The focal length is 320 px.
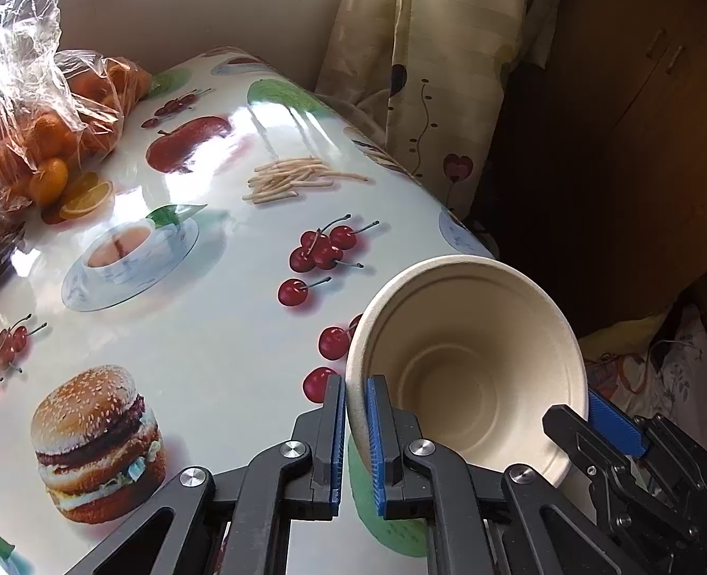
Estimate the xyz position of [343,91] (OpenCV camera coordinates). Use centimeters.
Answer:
(-1.9, -36.6, 52.3)

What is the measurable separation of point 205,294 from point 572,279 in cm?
87.2

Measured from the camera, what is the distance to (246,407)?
0.500ft

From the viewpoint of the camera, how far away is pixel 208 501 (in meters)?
0.059

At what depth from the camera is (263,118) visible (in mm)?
270

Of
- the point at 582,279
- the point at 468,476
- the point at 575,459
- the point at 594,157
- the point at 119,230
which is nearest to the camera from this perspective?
the point at 468,476

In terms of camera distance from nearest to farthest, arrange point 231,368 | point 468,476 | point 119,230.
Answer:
point 468,476, point 231,368, point 119,230

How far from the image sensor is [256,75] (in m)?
0.312

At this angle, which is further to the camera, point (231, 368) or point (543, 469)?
point (231, 368)

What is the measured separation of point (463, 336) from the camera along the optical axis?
0.177 meters

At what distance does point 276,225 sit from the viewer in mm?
213

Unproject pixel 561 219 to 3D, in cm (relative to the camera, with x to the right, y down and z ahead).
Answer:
(53.0, -18.0, 69.0)

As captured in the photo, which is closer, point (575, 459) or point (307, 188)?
point (575, 459)

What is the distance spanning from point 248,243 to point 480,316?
0.150 metres

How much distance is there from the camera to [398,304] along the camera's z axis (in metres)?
0.150

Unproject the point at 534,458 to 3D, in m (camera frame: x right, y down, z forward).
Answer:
(0.095, 0.088, 0.132)

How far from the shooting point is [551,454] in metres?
0.126

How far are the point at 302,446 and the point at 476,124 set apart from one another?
42.4cm

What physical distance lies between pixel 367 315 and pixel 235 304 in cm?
8.6

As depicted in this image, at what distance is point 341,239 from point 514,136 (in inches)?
28.79

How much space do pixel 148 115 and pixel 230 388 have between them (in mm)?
309

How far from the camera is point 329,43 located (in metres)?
0.470
